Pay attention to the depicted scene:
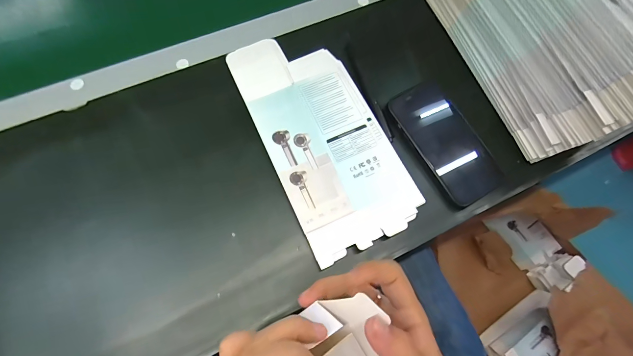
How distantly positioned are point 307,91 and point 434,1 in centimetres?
22.8

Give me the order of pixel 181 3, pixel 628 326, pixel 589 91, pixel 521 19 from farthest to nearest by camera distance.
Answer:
pixel 628 326, pixel 181 3, pixel 521 19, pixel 589 91

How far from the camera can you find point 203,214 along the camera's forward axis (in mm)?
334

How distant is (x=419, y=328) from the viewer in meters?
0.21

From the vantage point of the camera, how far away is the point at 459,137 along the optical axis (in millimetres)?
368

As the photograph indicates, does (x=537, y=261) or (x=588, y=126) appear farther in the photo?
(x=537, y=261)

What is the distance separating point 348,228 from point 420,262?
0.25 meters

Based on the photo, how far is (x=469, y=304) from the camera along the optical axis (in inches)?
41.18

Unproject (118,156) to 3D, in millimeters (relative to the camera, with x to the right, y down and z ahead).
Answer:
(-218, -23, 352)

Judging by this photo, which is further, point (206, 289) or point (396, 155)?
point (396, 155)

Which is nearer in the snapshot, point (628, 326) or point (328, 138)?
point (328, 138)

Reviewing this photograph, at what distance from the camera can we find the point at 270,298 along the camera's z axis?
1.023 feet

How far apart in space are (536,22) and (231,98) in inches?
13.02

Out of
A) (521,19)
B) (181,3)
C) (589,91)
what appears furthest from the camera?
(181,3)

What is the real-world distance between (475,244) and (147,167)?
983 millimetres

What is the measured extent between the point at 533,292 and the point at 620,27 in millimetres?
974

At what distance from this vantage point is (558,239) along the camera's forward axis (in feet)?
3.21

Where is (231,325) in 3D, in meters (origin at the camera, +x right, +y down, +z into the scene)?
(-0.080, 0.139, 0.301)

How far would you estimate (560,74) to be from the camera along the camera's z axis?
31.8cm

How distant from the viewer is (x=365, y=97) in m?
0.38

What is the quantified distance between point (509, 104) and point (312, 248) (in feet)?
0.93

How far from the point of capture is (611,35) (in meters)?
0.28

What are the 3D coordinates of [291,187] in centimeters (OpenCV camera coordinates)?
(-2.6, 0.9, 33.3)
